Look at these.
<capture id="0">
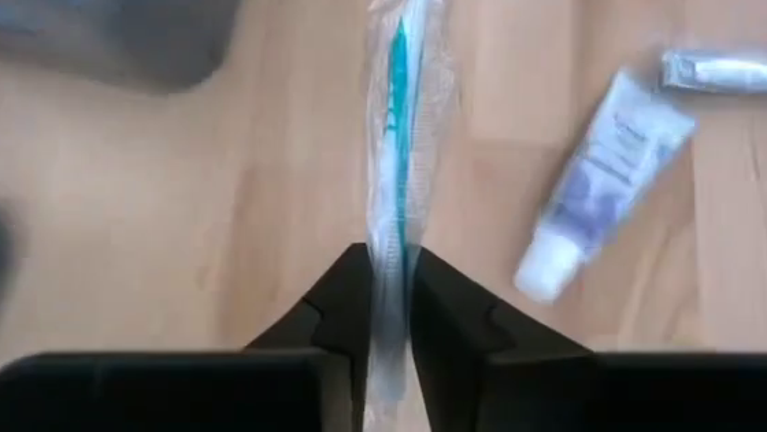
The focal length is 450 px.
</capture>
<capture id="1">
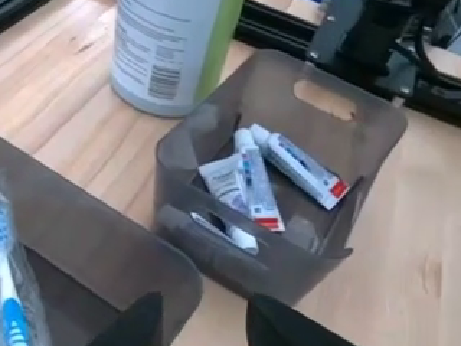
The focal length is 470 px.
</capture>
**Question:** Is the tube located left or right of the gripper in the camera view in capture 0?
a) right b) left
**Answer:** a) right

